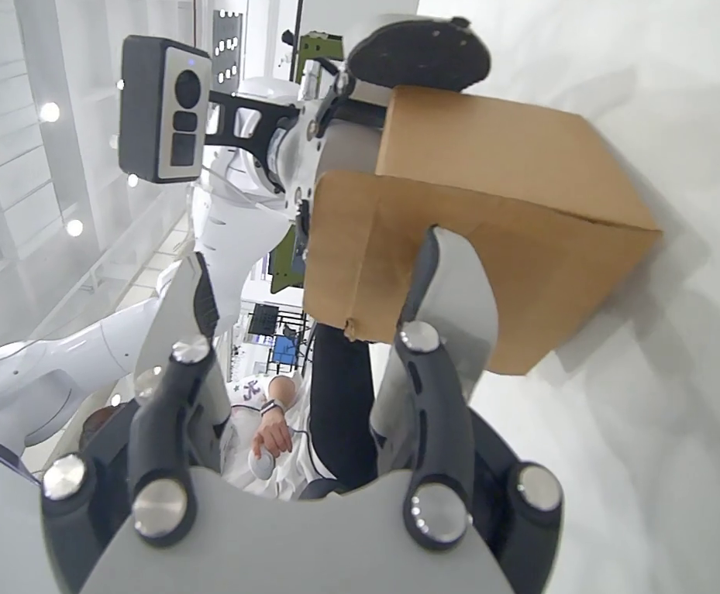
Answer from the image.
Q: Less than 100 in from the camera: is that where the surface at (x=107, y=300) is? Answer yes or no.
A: No.
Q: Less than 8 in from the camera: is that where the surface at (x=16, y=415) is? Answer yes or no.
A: No.
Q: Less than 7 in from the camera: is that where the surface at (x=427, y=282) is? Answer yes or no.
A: Yes.
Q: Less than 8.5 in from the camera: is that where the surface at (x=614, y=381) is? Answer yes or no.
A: Yes.
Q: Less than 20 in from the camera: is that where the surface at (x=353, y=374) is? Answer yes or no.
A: No.
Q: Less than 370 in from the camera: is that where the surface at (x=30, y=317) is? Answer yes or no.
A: Yes.
